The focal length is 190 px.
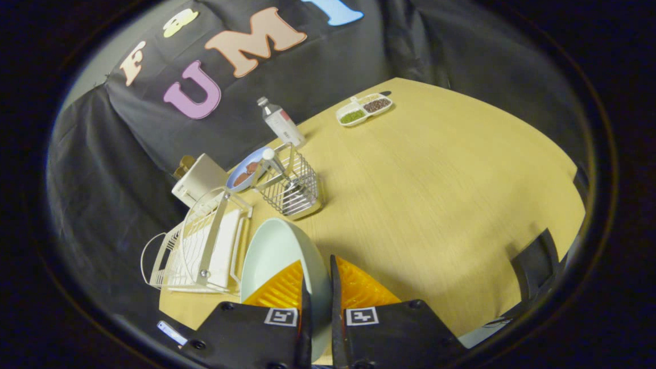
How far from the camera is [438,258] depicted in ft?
0.50

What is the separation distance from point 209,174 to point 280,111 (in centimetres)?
35.6

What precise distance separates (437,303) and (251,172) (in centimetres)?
56.6

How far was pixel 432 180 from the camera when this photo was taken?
22.8cm

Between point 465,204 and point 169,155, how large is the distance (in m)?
1.24

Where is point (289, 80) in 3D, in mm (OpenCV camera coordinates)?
(-160, -503, 658)

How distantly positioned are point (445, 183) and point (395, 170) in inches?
3.32

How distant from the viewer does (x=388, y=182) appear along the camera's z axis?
26.6 centimetres

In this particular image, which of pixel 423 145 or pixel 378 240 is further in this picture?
pixel 423 145

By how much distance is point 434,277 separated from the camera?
142 mm

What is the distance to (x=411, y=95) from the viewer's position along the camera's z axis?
441mm

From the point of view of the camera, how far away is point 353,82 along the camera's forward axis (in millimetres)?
663

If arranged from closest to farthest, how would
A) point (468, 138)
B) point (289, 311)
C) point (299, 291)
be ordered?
point (289, 311) < point (299, 291) < point (468, 138)

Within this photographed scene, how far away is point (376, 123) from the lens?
1.352 feet

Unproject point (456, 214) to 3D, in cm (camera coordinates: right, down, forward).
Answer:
(14.9, 3.9, 17.7)

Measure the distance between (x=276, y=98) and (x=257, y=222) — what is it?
633 mm

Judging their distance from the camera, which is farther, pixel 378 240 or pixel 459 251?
pixel 378 240

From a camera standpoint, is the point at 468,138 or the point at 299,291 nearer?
the point at 299,291

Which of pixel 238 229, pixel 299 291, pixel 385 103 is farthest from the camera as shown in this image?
pixel 385 103

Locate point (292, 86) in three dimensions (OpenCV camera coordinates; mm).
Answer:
(-150, -480, 679)

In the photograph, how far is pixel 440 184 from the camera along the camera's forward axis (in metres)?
0.22

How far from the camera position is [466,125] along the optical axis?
261 mm

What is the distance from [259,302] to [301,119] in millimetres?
834
